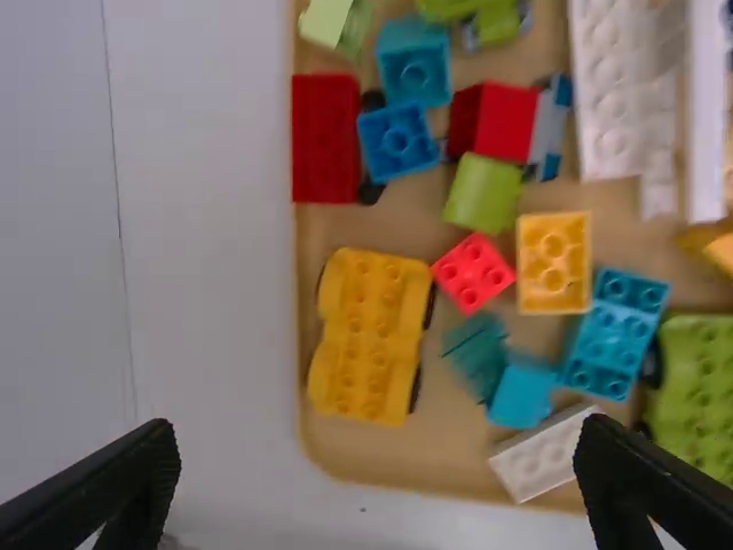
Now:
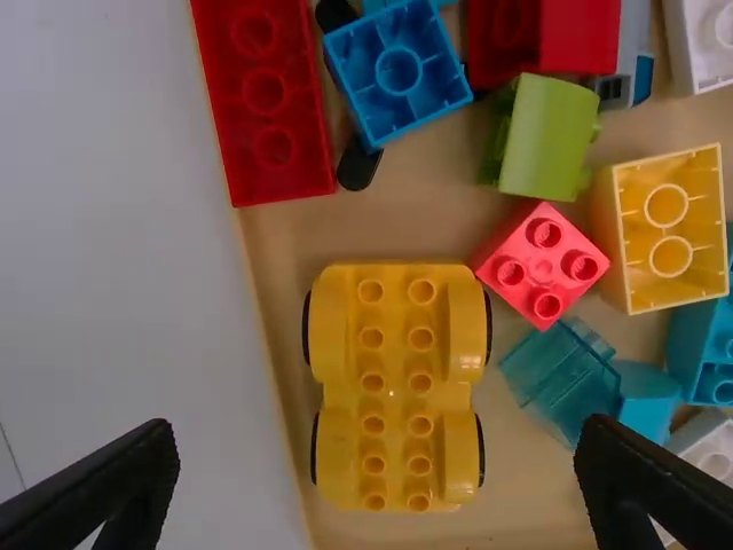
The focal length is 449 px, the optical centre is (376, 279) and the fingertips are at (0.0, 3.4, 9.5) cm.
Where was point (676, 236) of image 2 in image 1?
[558, 268]
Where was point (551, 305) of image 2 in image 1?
[472, 297]
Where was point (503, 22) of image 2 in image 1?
[466, 120]
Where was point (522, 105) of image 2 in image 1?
[464, 171]
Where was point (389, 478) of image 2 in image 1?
[355, 393]
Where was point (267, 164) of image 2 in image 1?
[316, 179]
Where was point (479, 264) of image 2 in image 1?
[432, 264]
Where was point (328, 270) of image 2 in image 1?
[340, 251]
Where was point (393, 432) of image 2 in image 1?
[362, 362]
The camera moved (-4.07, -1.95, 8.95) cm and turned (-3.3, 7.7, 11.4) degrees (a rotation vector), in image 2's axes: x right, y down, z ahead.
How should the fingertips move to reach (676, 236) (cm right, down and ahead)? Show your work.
Match in image 1: (558, 268)
Lens distortion: small
Without the rotation = (558, 268) rotated by (3.3, -7.7, -11.4) degrees = (484, 215)
Shift in x = 484 − 676 = -192 px
Pixels from centre = 484 − 376 = 108 px
Depth = (focal length × move right − pixels from centre × move ahead) / shift = (449 × (-4.07) − 108 × 8.95) / (-192) = (-1827.43 − 966.6) / (-192) = -2794.03 / (-192) = 14.6 cm
Right of the camera = (x − centre x) × depth / focal length = (676 − 376) × 14.6 / 449 = 9.8 cm
Down from the camera = (y − centre y) × depth / focal length = (236 − 279) × 14.6 / 449 = -1.4 cm
Offset = (right, down, depth) − fingertips = (9.8, -1.4, 14.6) − (0.0, 3.4, 9.5) = (9.8, -4.8, 5.1) cm
Between the fingers? no
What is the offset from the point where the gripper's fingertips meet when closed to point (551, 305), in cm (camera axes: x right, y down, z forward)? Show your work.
Match in image 1: (472, 297)
Lens distortion: small
Without the rotation = (472, 297) rotated by (3.3, -7.7, -11.4) degrees = (410, 258)
Shift in x = 410 − 551 = -141 px
Pixels from centre = 410 − 376 = 34 px
Depth = (focal length × move right − pixels from centre × move ahead) / shift = (449 × (-4.07) − 34 × 8.95) / (-141) = (-1827.43 − 304.3) / (-141) = -2131.73 / (-141) = 15.1 cm
Right of the camera = (x − centre x) × depth / focal length = (551 − 376) × 15.1 / 449 = 5.9 cm
Down from the camera = (y − centre y) × depth / focal length = (305 − 279) × 15.1 / 449 = 0.9 cm
Offset = (right, down, depth) − fingertips = (5.9, 0.9, 15.1) − (0.0, 3.4, 9.5) = (5.9, -2.5, 5.6) cm
Between the fingers? no
